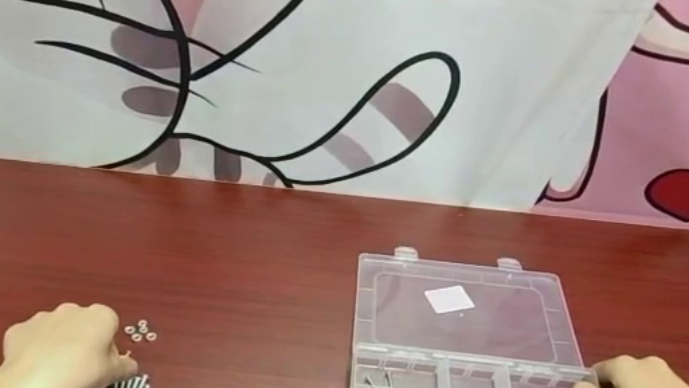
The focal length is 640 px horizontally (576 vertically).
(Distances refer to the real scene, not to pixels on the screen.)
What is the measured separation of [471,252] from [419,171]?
114 mm

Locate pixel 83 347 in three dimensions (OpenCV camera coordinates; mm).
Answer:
(-164, 107, 389)

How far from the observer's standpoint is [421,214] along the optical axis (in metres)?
0.73

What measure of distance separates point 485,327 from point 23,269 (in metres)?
0.55

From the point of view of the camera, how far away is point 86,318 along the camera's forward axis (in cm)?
41.2

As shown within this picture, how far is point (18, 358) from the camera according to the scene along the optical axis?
0.37 metres

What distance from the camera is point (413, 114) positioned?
0.63 metres

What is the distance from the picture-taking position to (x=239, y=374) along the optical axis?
51.0 cm

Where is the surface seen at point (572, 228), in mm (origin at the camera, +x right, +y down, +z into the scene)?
(259, 45, 741)

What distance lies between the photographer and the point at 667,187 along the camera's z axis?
0.69 meters

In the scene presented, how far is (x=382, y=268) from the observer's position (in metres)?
0.62

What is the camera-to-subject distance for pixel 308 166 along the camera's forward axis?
690 mm

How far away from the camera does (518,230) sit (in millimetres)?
739

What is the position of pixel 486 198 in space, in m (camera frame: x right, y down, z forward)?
(0.154, 0.006, 0.707)

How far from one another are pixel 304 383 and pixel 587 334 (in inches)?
11.12

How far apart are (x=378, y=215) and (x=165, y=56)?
0.946 ft
